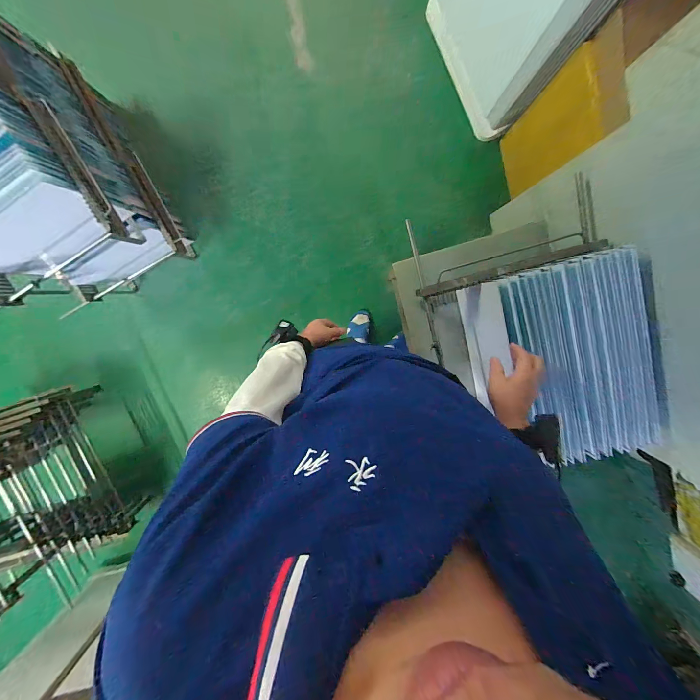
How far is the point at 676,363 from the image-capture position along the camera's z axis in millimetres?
765

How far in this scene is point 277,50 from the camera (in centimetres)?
126.2

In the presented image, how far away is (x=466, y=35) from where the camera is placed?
44.87 inches

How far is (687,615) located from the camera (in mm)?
655

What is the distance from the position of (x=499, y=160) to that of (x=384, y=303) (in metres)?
0.791

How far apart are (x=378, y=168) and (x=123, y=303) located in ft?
4.819

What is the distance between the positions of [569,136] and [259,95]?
122.5cm

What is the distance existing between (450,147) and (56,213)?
159.0 cm

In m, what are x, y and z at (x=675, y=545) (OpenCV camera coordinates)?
(0.729, 0.438, 0.666)

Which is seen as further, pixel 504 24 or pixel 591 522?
pixel 504 24

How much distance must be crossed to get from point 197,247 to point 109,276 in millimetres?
369

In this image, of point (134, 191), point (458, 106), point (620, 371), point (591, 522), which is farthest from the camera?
point (458, 106)

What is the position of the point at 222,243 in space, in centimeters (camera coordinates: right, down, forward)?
(-60.0, -50.3, 140.7)

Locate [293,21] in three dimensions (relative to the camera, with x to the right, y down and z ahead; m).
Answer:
(-0.230, -1.347, 1.219)

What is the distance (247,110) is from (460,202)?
3.553 ft

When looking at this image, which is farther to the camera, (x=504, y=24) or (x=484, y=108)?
(x=484, y=108)

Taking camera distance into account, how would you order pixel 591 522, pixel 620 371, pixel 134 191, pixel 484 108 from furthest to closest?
pixel 484 108 → pixel 134 191 → pixel 591 522 → pixel 620 371

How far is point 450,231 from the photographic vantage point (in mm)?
1547

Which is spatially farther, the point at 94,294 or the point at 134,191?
the point at 94,294

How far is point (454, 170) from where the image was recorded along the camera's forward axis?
145.6 cm

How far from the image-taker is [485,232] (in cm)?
143.0

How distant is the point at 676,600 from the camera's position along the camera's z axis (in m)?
0.670

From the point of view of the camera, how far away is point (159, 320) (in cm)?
144.5
